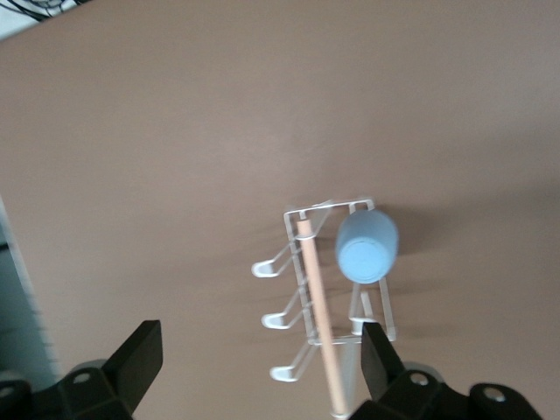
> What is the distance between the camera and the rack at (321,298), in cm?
37.1 cm
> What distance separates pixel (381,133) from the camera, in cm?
48.0 cm
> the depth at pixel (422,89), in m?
0.455 m
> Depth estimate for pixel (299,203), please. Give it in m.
0.532 m
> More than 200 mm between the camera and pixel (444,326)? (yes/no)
yes
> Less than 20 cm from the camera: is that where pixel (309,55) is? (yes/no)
no
